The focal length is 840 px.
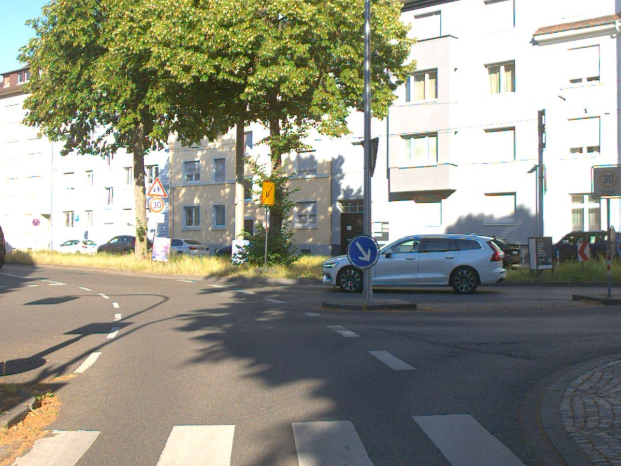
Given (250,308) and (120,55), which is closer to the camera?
(250,308)

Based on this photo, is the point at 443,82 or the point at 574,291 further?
the point at 443,82

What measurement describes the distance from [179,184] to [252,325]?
45020 mm

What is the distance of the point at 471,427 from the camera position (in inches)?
258

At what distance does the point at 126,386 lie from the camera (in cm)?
847

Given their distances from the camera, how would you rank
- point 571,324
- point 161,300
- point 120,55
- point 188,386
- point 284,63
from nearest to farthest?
point 188,386 < point 571,324 < point 161,300 < point 284,63 < point 120,55

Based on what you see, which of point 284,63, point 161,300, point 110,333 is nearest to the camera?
point 110,333

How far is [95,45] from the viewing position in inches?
1296

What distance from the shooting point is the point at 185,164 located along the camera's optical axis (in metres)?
57.6

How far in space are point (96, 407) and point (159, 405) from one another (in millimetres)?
568

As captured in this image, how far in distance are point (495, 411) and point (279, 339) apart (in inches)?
211

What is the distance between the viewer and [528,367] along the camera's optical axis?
920cm

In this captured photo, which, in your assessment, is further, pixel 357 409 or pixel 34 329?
pixel 34 329

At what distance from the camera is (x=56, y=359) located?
10048 mm

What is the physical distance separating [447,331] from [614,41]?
98.4 ft

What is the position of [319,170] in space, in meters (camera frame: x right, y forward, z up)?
(0.52, 49.72, 3.57)

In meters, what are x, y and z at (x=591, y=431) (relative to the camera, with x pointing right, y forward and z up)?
(2.08, 6.19, -1.39)

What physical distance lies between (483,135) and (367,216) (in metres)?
8.59

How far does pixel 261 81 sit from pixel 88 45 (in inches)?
395

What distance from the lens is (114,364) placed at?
9831mm

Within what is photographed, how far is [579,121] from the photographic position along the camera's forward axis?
39.5 metres

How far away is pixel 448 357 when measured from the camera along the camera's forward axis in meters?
9.96

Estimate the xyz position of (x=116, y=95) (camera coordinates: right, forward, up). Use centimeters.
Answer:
(-726, 3119, 488)
